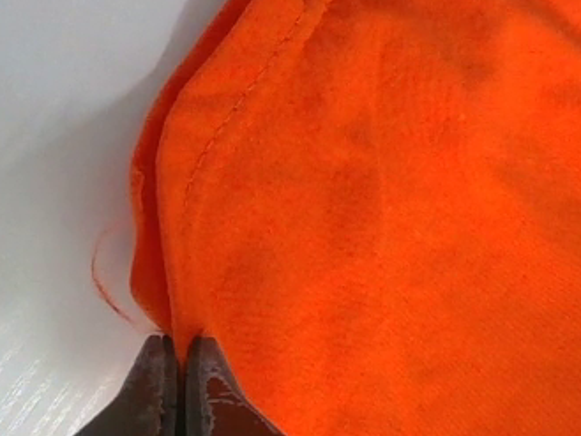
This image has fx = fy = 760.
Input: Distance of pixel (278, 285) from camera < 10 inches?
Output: Yes
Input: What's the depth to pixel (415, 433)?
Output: 8.0 inches
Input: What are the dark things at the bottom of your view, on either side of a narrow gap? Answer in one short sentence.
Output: They are the fingers of your gripper.
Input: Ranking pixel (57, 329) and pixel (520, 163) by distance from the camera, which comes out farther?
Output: Pixel (520, 163)
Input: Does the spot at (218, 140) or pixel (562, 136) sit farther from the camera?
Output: Pixel (562, 136)
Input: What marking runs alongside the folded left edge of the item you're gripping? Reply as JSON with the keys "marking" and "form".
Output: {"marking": "stitching", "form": "a line of small stitches"}
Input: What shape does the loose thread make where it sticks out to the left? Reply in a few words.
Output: A thin, curved arc
